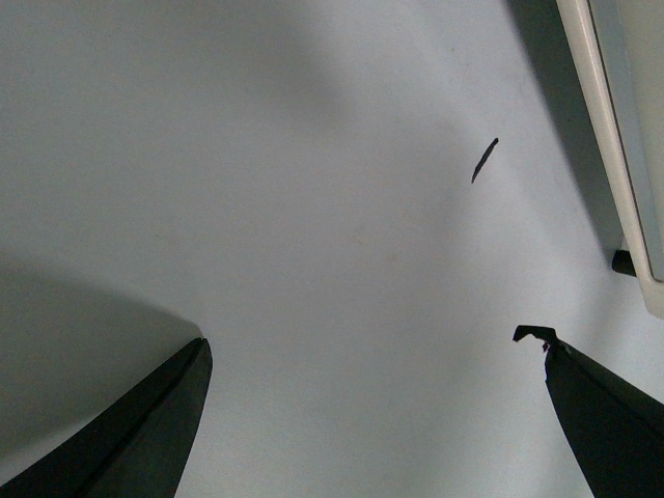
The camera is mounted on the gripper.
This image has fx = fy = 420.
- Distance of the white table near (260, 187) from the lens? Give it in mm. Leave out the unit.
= 105
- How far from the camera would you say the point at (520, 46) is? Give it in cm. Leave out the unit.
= 16.9
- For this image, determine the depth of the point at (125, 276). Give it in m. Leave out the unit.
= 0.089
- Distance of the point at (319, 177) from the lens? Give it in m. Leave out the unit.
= 0.116
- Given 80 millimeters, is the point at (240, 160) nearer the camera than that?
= nope
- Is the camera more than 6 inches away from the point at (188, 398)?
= nope
